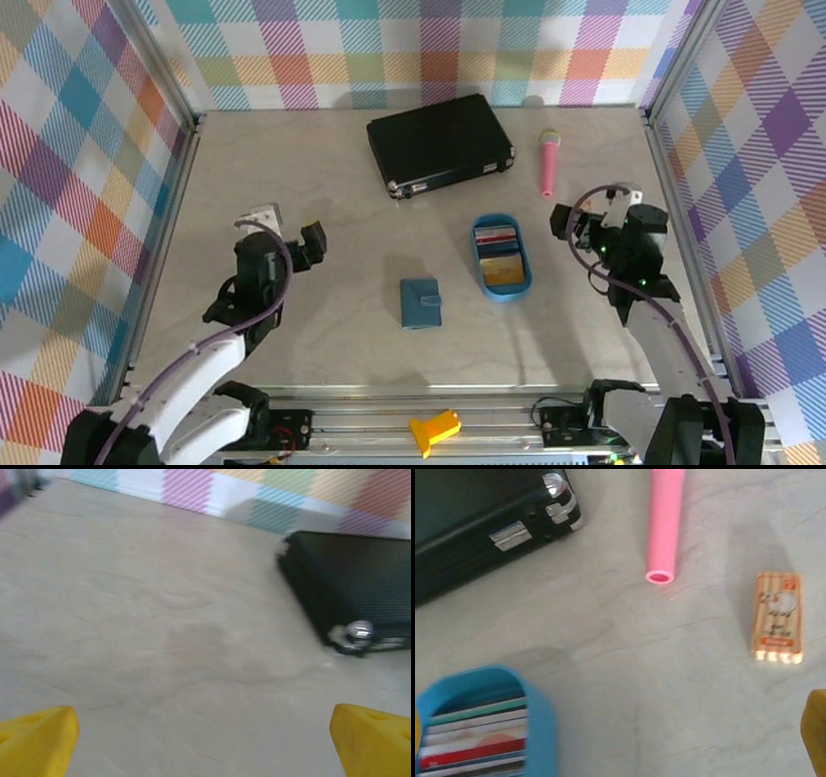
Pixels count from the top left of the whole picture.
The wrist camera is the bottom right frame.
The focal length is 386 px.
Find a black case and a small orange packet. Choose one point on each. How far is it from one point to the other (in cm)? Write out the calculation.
Black case: pixel (422, 520), depth ≈ 35.9 cm
Small orange packet: pixel (778, 616), depth ≈ 24.6 cm
Gap in the image plane ≈ 29.2 cm
Depth gap = 35.9 - 24.6 = 11.3 cm
Total distance = √(gap in the image plane² + depth gap²) = √(29.2² + 11.3²) = 31.3 cm
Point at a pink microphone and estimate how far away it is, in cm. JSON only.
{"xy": [664, 500], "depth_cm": 32.1}
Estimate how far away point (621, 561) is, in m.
0.336
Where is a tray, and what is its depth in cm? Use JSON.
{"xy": [536, 725], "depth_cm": 23.6}
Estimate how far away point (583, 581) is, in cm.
33.7
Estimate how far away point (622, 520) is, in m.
0.365
